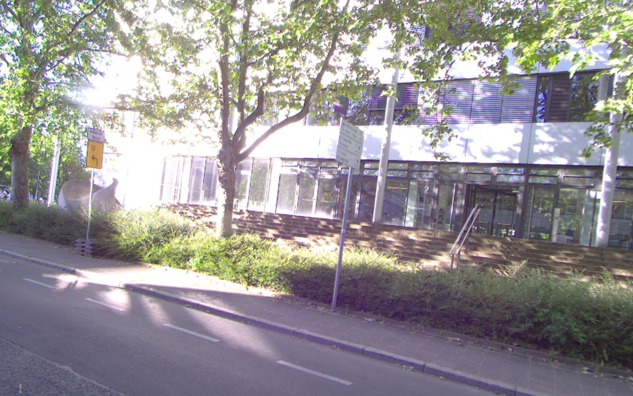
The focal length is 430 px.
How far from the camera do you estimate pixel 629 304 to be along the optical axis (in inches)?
285

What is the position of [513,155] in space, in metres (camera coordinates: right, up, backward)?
(8.43, 1.74, -19.70)

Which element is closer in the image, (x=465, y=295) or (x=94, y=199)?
(x=465, y=295)

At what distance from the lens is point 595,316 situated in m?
7.09

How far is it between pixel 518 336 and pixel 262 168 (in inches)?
1158

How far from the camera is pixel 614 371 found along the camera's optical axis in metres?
6.60

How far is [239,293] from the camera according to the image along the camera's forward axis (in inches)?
365

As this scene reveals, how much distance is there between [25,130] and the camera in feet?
51.2

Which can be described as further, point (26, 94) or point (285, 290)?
point (26, 94)

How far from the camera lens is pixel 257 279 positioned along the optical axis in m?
9.71

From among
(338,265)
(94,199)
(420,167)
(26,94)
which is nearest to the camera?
(338,265)

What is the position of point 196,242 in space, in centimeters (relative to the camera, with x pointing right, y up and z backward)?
(-321, -113, -1136)

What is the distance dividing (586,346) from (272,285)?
18.8ft

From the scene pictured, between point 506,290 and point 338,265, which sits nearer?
point 506,290

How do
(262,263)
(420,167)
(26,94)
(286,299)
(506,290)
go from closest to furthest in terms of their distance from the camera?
(506,290), (286,299), (262,263), (26,94), (420,167)

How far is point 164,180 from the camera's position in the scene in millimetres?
29691

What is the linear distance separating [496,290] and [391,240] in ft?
27.4

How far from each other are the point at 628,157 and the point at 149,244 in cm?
1788

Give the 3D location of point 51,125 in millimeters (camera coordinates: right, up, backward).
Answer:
(-10888, 2896, -17230)

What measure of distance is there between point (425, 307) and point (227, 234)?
5.29 meters

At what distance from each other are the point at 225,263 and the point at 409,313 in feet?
14.3

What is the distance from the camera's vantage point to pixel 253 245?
11141mm

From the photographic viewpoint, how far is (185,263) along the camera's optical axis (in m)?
10.7
